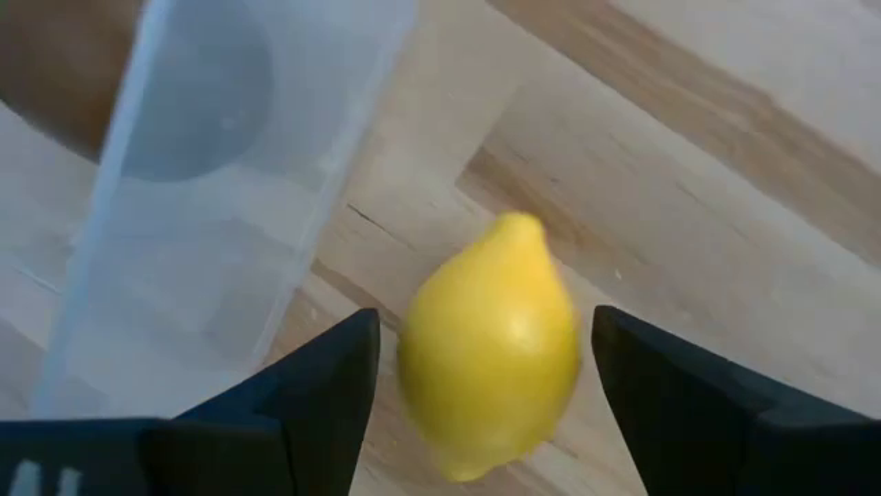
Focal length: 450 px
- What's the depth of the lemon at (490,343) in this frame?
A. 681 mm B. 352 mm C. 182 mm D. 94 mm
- D
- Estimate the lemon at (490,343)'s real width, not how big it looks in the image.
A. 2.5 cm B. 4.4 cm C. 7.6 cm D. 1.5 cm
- B
